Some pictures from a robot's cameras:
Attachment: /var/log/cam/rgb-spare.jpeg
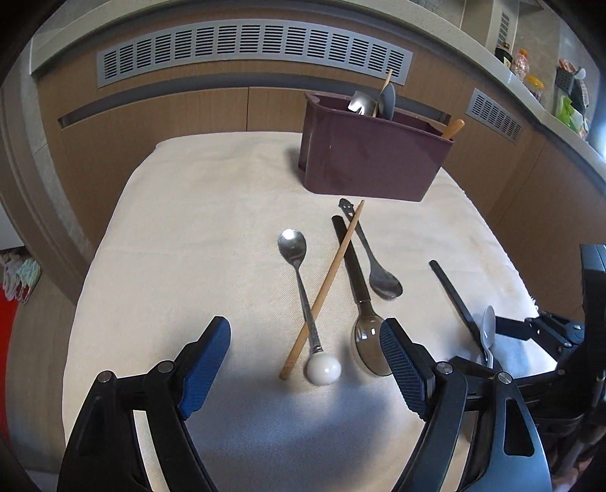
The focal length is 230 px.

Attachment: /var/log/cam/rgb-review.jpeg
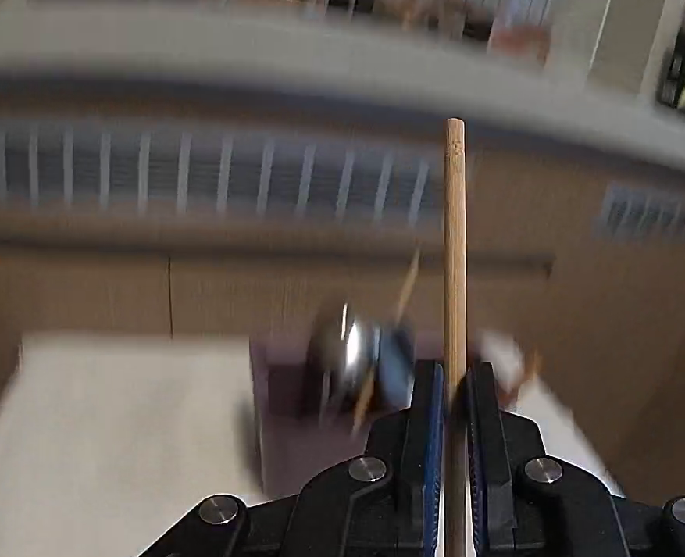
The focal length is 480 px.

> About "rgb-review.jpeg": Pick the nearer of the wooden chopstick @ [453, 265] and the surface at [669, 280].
the wooden chopstick @ [453, 265]
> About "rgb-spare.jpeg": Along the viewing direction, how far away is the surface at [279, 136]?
369 mm
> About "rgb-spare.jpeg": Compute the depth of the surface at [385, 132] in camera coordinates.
209 mm
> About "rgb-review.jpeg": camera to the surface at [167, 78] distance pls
359 mm
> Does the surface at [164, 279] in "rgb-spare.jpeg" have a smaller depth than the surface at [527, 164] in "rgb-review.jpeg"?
yes
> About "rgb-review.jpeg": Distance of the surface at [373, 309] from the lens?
525 mm
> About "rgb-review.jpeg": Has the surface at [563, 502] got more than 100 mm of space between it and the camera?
no
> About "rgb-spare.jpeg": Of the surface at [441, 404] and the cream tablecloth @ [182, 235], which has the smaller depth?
the surface at [441, 404]
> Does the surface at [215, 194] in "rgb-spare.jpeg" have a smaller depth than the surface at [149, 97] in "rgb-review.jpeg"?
yes
